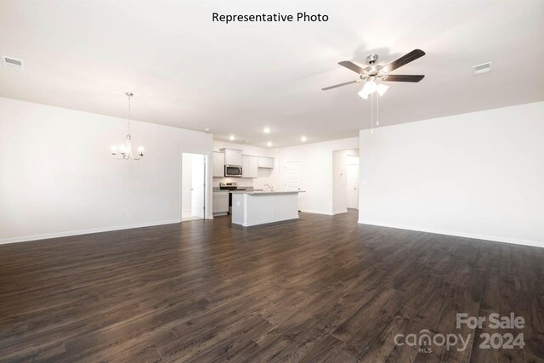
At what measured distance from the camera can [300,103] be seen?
440 cm

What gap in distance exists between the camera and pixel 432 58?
2.81 metres

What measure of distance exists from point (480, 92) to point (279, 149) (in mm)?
7290

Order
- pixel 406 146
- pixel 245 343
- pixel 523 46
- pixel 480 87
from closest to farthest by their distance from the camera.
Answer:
1. pixel 245 343
2. pixel 523 46
3. pixel 480 87
4. pixel 406 146

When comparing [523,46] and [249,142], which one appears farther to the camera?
[249,142]

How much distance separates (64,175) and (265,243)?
476 cm

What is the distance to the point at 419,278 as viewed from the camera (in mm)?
2908

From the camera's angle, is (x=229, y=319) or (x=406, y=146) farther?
(x=406, y=146)

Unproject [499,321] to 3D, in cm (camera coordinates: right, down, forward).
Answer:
(211, 130, 203)

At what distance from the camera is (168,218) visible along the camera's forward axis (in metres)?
6.52

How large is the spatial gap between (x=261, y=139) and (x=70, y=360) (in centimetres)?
752

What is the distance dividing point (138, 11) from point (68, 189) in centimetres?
476

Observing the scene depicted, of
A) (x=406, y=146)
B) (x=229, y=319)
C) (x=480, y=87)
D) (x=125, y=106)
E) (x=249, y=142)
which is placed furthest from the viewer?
(x=249, y=142)

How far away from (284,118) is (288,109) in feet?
2.34

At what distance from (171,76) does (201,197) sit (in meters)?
5.08

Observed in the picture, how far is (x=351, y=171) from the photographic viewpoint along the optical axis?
1045cm

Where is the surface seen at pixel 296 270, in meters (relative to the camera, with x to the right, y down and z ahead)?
(0.35, 1.29, 3.14)

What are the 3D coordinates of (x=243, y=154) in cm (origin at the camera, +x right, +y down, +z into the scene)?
(-123, -117, 941)

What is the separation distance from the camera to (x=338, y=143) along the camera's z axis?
27.2 ft

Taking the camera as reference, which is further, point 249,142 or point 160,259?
point 249,142

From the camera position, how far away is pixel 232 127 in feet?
21.0

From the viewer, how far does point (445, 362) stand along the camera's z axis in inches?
61.4

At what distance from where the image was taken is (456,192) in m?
5.24
